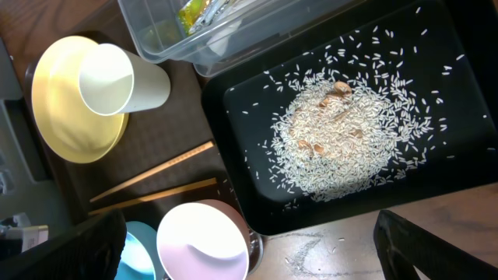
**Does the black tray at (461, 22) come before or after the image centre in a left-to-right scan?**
After.

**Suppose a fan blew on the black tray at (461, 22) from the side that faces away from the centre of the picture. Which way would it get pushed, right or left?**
Left.

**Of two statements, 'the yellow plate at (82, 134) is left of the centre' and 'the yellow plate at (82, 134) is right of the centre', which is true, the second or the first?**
The first.

